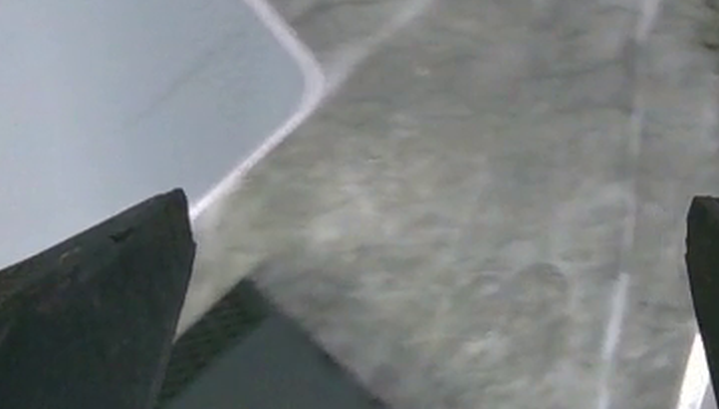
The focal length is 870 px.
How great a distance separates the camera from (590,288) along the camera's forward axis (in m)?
0.285

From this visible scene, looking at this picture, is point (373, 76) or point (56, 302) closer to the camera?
point (56, 302)

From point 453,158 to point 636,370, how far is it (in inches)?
4.50

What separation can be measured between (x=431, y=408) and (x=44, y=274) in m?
0.183

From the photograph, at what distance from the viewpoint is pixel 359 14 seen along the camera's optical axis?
22.6cm

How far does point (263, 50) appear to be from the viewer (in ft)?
0.649

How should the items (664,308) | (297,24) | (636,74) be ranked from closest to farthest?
1. (297,24)
2. (636,74)
3. (664,308)

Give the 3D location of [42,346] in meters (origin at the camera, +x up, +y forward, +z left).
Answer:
(-0.015, 0.105, 0.035)

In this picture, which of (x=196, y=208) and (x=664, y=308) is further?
(x=664, y=308)

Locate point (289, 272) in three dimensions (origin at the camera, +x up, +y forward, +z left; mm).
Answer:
(-18, 245, 18)

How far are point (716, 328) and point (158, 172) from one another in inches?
4.90

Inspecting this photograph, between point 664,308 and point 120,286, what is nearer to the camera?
point 120,286

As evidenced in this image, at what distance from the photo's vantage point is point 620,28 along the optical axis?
255mm

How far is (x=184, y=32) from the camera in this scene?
0.627 feet

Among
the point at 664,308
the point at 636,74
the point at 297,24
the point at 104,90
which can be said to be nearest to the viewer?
the point at 104,90

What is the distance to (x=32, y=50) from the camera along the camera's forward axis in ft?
0.599

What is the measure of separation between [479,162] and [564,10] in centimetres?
5.2

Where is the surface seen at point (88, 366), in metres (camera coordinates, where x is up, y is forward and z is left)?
(-0.020, 0.116, 0.033)

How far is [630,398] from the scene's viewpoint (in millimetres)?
307

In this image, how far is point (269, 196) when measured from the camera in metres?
0.235

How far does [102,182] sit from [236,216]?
0.045 metres

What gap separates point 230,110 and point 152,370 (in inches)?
3.03

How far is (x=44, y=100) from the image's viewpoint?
18.7cm
